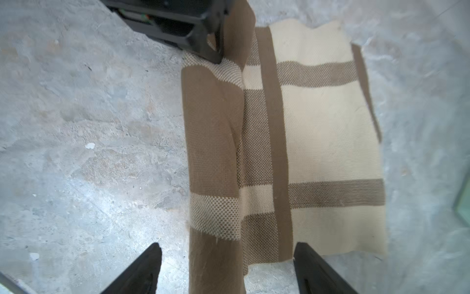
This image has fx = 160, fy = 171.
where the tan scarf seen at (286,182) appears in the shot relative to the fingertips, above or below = above
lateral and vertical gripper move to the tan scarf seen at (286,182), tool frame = 0.074m to the right and 0.047m down
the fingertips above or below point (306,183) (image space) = below
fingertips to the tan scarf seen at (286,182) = 0.148m
